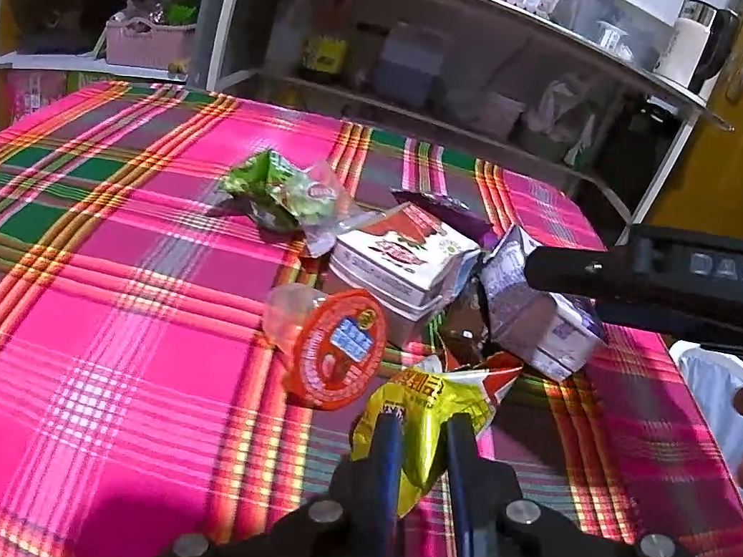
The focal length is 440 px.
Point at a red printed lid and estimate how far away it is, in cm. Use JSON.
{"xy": [338, 352], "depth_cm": 16.0}
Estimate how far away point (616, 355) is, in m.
0.267
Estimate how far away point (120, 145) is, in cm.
26.7
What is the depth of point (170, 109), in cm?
34.4
